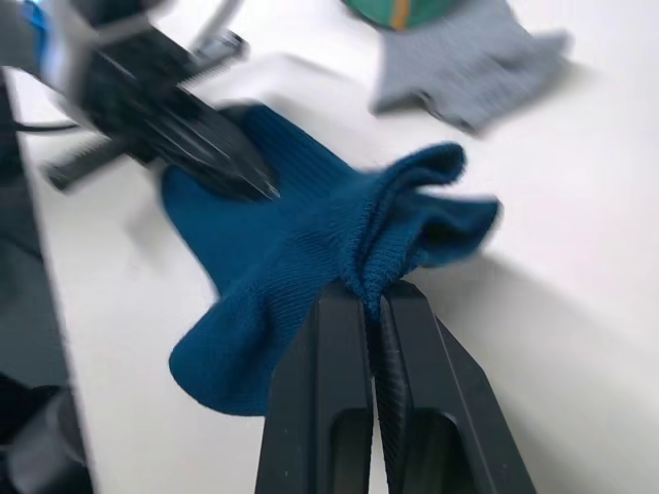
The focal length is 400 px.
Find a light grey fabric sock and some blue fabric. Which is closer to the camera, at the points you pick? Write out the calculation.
Light grey fabric sock: at (472, 64), depth ≈ 22.0 cm
Blue fabric: at (360, 228), depth ≈ 9.4 cm
Depths: 9.4 < 22.0
Closer: blue fabric
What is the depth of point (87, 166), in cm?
20.5
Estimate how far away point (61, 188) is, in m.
0.204
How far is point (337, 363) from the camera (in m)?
0.064
